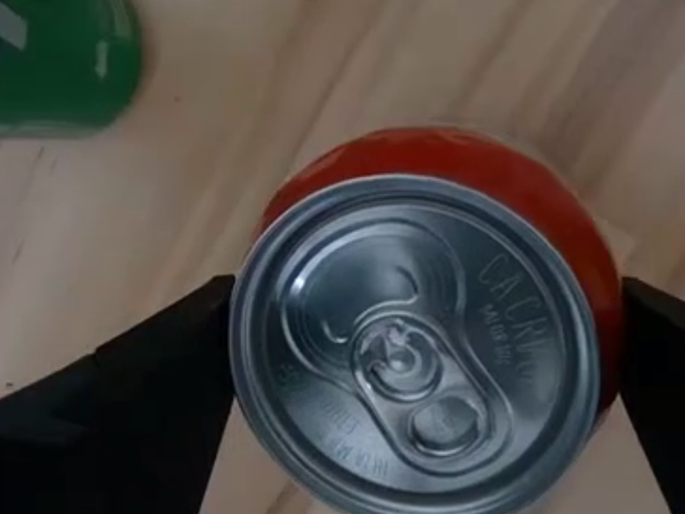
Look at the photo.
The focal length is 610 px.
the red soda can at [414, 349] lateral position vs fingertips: Left 4mm
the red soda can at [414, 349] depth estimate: 87mm
